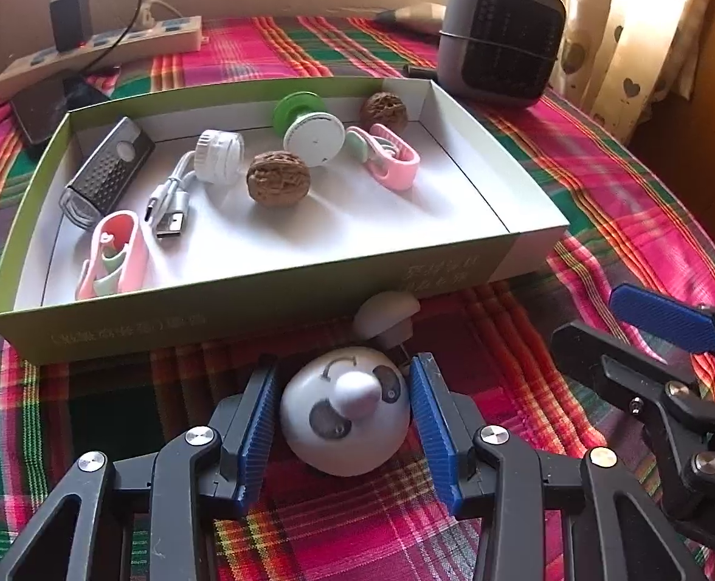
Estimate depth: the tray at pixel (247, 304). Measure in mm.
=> Roughly 105 millimeters.
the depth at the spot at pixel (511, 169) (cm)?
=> About 16.4 centimeters from the camera.
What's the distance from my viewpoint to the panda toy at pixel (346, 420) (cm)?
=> 9.2 centimeters, roughly.
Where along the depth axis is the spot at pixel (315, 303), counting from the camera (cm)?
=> Somewhere near 11.7 centimeters.
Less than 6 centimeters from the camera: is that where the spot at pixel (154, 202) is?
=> no
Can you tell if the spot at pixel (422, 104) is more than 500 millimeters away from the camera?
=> no
